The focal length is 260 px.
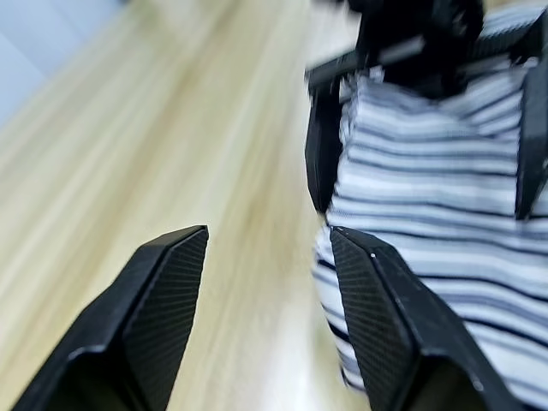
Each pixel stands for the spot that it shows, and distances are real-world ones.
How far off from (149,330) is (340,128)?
0.163 meters

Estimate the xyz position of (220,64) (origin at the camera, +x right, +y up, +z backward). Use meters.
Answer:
(-0.077, 0.212, -0.353)

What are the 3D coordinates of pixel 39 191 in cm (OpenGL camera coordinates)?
(-30.5, 3.7, -33.2)

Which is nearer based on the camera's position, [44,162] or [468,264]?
[468,264]

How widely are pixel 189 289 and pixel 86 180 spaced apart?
1.000ft

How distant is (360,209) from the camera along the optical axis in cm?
15.0

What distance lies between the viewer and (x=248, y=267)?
0.547ft

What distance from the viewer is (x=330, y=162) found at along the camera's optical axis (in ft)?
0.548

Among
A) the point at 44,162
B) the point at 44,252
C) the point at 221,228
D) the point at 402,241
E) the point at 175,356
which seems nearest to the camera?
the point at 175,356

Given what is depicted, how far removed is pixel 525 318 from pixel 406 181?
0.081 meters

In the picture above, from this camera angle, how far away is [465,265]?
0.120 m

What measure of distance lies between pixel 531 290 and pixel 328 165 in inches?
4.49

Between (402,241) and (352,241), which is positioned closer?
(352,241)

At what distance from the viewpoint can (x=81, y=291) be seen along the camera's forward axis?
206 millimetres

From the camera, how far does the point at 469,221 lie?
0.131 m

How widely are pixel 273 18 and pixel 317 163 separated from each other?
13.27 inches

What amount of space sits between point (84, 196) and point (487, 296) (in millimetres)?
353

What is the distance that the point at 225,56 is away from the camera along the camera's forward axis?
0.362 m

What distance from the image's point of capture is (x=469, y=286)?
114 mm

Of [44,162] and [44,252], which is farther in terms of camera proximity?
[44,162]

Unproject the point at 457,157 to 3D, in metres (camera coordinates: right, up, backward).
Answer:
(0.100, 0.035, -0.145)

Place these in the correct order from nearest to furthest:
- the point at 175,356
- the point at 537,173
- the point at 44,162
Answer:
the point at 175,356 < the point at 537,173 < the point at 44,162

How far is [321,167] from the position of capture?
162mm
